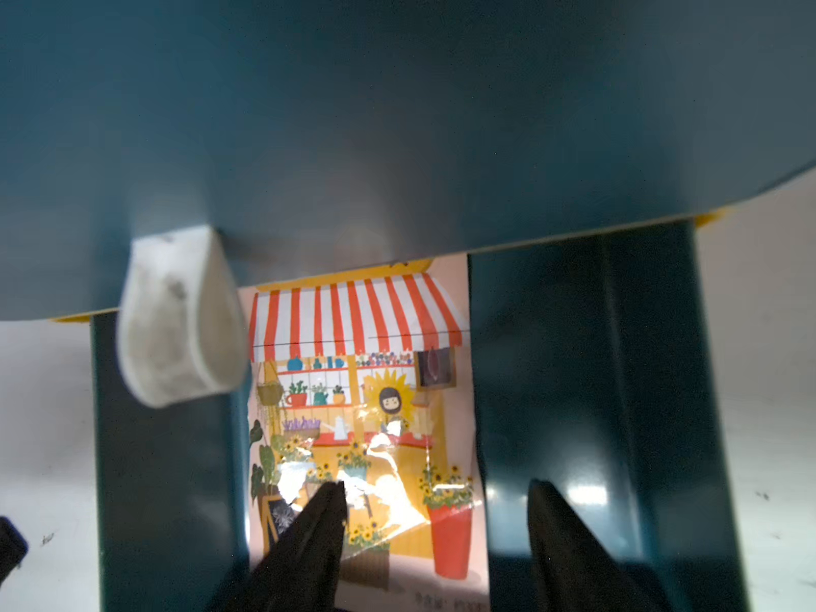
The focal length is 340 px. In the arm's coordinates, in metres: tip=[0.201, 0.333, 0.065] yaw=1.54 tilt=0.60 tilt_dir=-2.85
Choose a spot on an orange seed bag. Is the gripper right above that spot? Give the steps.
Orange seed bag: at (365, 397)
Going straight down, the gripper lands at: (459, 442)
Gap right in the picture: about -0.044 m
Gap up in the picture: about 0.017 m
Picture right, in the arm's axes = (cos(yaw), sin(yaw)) = (cos(1.54), sin(1.54)) = (0.031, 1.000)
Picture up, in the arm's axes = (-sin(yaw), cos(yaw)) = (-1.000, 0.031)
Move = gap right * picture right + gap up * picture up = -0.044 * (0.031, 1.000) + 0.017 * (-1.000, 0.031) = (-0.018, -0.043) m
Goal = tip + move = (0.201, 0.333) + (-0.018, -0.043) = (0.183, 0.290) m
Length of the move = sqrt((-0.018)^2 + (-0.043)^2) = 0.047 m
Lined up (within 0.02 m)? 0.047 >= 0.02, so no
